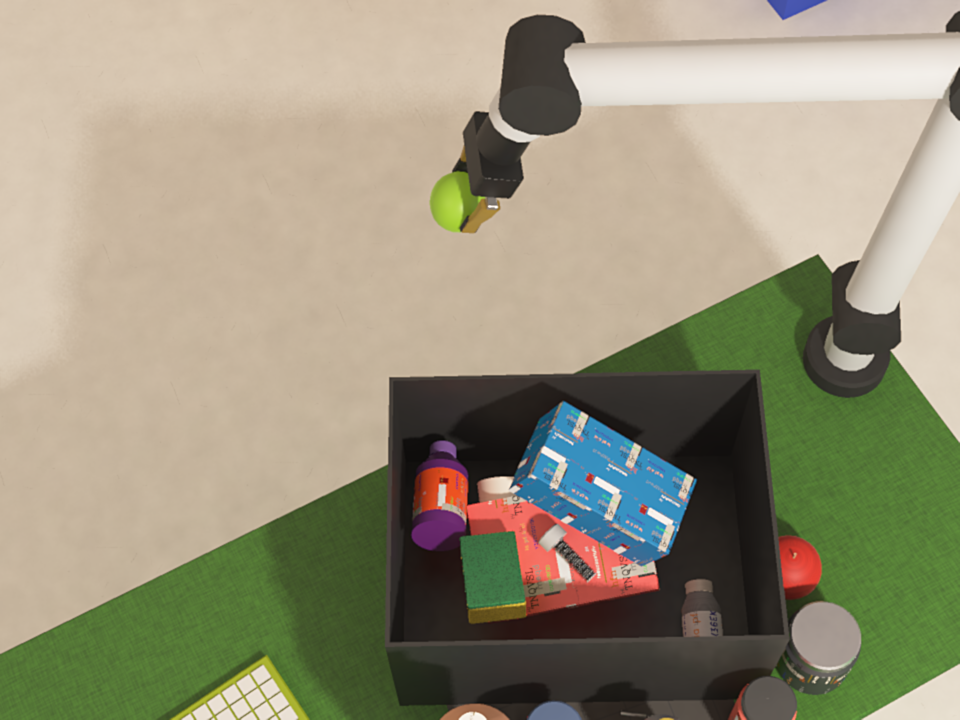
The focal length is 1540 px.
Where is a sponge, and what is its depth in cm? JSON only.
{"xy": [492, 577], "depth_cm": 163.2}
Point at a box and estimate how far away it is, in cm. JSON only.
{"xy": [603, 485], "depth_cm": 160.1}
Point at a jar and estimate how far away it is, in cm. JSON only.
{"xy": [819, 648], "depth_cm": 164.7}
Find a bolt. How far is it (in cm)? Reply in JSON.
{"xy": [566, 551], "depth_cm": 166.4}
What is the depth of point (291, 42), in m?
2.996
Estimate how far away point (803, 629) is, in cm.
165.7
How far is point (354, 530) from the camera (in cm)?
182.1
